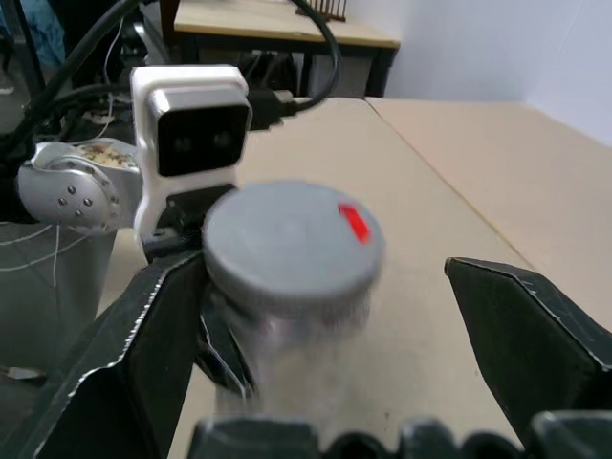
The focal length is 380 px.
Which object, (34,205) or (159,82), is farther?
(34,205)

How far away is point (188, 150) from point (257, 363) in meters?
0.098

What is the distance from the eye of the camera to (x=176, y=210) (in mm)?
173

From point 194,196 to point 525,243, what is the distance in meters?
0.350

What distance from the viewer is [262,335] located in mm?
97

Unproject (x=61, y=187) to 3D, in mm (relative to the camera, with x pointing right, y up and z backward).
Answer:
(-151, 26, -234)

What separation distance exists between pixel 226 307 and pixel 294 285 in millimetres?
26

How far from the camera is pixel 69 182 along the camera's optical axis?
0.232 meters

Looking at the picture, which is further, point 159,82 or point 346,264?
point 159,82

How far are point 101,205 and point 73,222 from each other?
0.088 feet

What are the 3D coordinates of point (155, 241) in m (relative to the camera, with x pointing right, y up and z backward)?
(-0.067, -0.006, -0.172)

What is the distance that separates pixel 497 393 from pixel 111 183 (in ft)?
0.777

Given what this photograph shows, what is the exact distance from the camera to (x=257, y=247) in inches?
3.53

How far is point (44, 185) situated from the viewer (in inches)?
9.23

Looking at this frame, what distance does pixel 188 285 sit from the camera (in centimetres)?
8.3

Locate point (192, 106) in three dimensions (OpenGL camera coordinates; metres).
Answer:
(-0.042, 0.047, -0.144)

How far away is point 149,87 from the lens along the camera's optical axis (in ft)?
0.467

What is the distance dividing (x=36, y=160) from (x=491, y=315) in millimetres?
267

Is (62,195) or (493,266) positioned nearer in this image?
(493,266)

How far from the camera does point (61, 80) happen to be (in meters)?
0.179

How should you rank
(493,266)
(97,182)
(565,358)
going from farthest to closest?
(97,182), (493,266), (565,358)

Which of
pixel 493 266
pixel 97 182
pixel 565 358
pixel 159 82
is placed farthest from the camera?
pixel 97 182

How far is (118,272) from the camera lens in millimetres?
298
